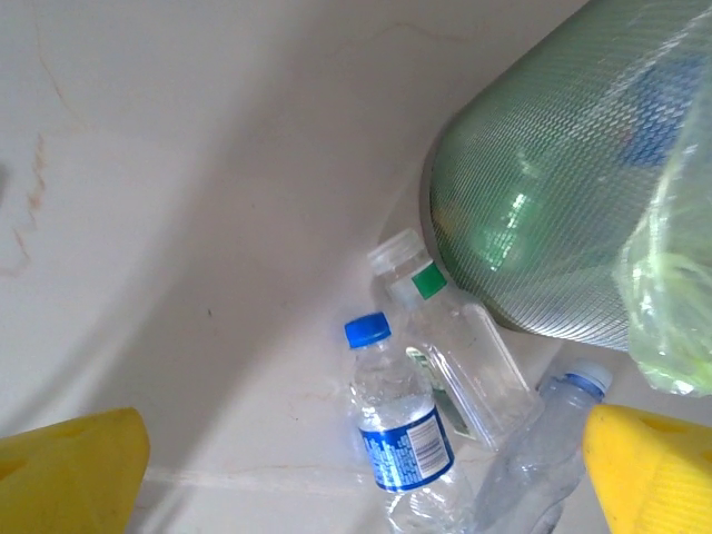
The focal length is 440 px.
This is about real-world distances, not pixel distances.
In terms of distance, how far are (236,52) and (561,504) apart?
407 mm

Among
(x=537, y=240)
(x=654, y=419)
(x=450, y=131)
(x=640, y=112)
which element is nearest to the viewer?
(x=654, y=419)

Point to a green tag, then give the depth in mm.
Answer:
[428, 282], 308 mm

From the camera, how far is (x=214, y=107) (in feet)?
0.987

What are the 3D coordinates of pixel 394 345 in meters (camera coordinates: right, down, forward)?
(0.026, 0.055, 0.305)

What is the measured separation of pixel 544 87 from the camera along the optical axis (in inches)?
9.42

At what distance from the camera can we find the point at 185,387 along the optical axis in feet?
0.933

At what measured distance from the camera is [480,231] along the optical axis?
0.968 feet

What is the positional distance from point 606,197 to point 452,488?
8.00 inches

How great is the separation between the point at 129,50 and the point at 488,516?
412 mm

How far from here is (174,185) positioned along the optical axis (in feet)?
0.948

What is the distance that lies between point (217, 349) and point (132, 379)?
0.054 m

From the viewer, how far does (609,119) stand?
0.200m

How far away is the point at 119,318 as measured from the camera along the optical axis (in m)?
0.274

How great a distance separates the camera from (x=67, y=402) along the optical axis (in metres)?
0.261

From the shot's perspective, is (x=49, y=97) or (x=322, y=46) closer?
(x=49, y=97)

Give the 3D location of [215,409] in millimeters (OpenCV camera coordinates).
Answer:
(-94, 96, 290)

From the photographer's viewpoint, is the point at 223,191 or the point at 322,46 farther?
the point at 322,46
